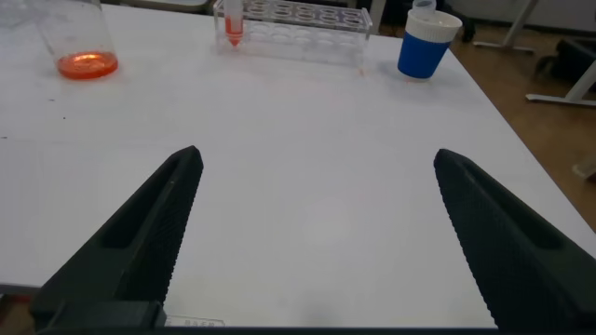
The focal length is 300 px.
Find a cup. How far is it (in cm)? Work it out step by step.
Pixel: (431, 33)
Edge pixels: (403, 39), (446, 48)
Apparent size = sqrt((446 - 403)^2 + (48 - 39)^2) = 44 px
Physical size: about 6.5 cm
Distance = focal length * physical size / apparent size = 300 * 6.5 / 44 = 44.3 cm
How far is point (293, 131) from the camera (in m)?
0.370
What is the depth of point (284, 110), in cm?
40.1
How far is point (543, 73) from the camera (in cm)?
244.3
